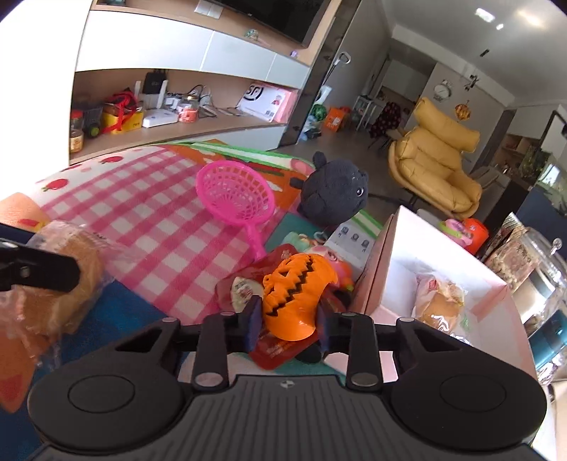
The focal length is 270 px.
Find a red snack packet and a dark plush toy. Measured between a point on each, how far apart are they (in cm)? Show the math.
Red snack packet: at (245, 287), depth ≈ 18.4 cm
Dark plush toy: at (333, 198), depth ≈ 26.9 cm
Difference across the image ≈ 10.8 cm
Depth difference = 26.9 - 18.4 = 8.5 cm
Total distance = sqrt(difference across the image^2 + depth difference^2) = sqrt(10.8^2 + 8.5^2) = 13.7 cm
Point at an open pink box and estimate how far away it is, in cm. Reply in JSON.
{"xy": [442, 269], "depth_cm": 29.1}
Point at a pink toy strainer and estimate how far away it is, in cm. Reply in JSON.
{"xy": [235, 195], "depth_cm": 25.5}
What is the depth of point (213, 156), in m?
0.355
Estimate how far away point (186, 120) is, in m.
1.162
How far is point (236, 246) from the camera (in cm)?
23.5
